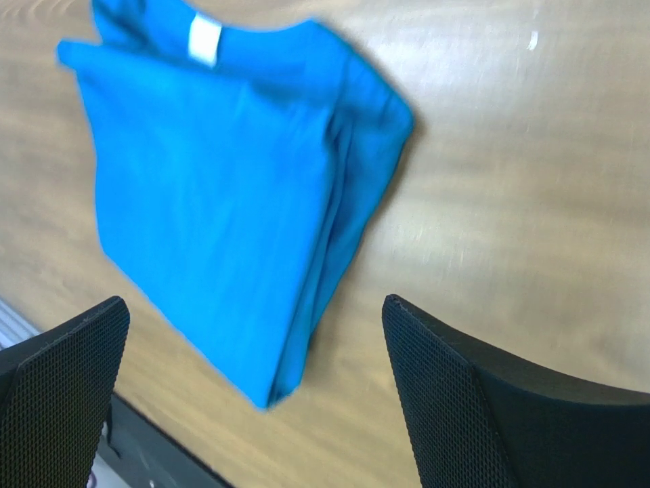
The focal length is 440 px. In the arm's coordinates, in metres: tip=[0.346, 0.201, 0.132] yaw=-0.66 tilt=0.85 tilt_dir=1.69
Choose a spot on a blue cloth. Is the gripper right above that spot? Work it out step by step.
Blue cloth: at (248, 144)
Spot straight below the gripper: (399, 231)
Offset right in the picture ≈ -0.073 m
Offset up in the picture ≈ 0.046 m
Picture right, in the arm's axes = (cos(yaw), sin(yaw)) = (cos(-0.66), sin(-0.66)) = (0.790, -0.613)
Picture up, in the arm's axes = (-sin(yaw), cos(yaw)) = (0.613, 0.790)
Move = offset right × picture right + offset up × picture up = -0.073 × (0.790, -0.613) + 0.046 × (0.613, 0.790) = (-0.029, 0.081) m
Goal = tip + move = (0.346, 0.201) + (-0.029, 0.081) = (0.317, 0.282) m
Length of the move = √((-0.029)² + 0.081²) = 0.086 m
Lined up (within 0.02 m)? 0.086 ≥ 0.02, so no
